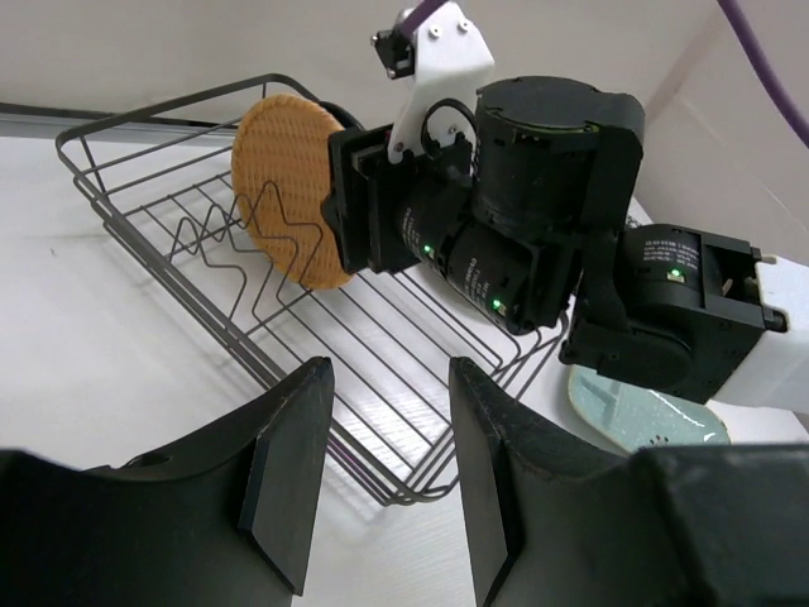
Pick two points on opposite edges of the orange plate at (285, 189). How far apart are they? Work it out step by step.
Actual span ≈ 17.4 cm
Edges: (284, 93), (294, 281)
Apparent span = √((294 - 284)² + (281 - 93)²) = 188 px
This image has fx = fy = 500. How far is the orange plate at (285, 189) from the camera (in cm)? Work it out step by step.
Distance = focal length × actual span / apparent span = 500 × 17.4 / 188 = 46.3 cm
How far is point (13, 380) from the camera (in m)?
0.372
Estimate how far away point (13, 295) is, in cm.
40.7
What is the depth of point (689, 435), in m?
0.578
